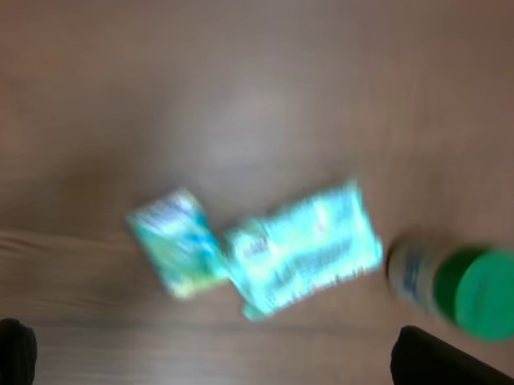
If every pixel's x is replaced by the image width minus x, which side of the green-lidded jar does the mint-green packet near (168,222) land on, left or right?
right
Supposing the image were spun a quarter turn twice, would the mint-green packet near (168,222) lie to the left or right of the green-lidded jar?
right
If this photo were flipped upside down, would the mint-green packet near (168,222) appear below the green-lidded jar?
yes
